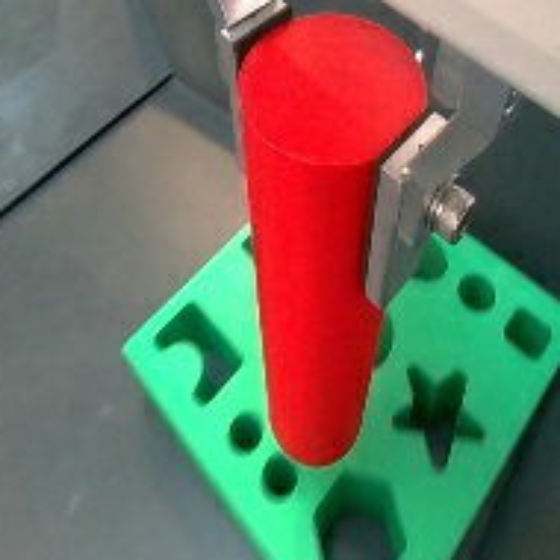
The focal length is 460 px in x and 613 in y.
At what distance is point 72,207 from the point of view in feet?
1.615

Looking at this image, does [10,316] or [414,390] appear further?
[10,316]

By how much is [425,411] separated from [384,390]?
0.042 meters

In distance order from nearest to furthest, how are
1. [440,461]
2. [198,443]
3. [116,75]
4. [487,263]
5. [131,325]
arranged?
1. [198,443]
2. [440,461]
3. [487,263]
4. [131,325]
5. [116,75]

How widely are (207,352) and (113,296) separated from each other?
11.0 centimetres

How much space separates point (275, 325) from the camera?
15.9 centimetres

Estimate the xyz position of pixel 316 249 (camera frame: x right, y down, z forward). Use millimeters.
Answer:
(10, -6, 129)

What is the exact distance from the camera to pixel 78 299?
0.431 m

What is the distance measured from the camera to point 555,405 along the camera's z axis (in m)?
0.315

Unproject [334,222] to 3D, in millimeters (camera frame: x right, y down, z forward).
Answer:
(15, -11, 123)

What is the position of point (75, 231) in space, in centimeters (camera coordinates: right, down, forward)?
(-20.7, -3.7, 47.4)

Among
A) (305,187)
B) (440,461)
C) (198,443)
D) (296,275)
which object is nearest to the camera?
(305,187)

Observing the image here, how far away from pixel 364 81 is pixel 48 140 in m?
0.490

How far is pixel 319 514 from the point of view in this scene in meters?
0.274

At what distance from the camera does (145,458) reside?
34.8 cm

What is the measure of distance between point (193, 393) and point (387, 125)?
9.07 inches

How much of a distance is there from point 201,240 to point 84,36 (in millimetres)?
261

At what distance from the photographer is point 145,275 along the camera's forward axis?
43.5 centimetres

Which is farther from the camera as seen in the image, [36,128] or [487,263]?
[36,128]

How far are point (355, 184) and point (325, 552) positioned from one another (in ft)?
0.783

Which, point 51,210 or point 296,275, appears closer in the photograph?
point 296,275

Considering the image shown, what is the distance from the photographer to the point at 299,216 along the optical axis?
0.123 m

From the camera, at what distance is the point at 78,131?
0.537 meters
